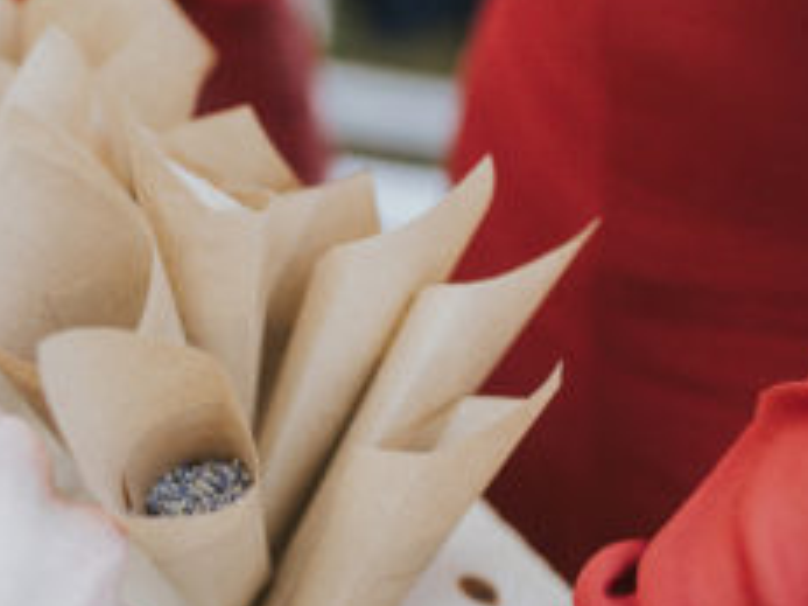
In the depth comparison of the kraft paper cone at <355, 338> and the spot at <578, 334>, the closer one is the kraft paper cone at <355, 338>.
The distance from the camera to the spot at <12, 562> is 67.3 cm.
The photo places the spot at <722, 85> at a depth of 92.1 cm.
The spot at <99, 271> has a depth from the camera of 75.2 cm.
